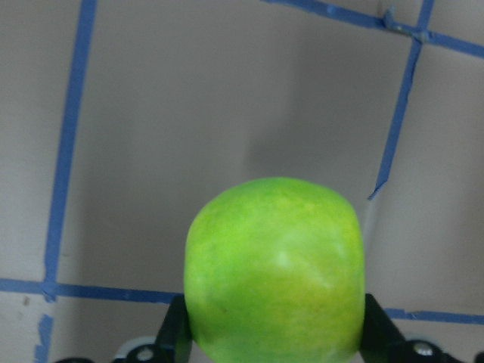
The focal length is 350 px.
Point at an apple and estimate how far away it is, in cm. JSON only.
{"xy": [274, 276], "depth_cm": 12.9}
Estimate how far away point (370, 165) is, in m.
0.290
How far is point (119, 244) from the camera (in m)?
0.264
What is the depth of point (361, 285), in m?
0.142
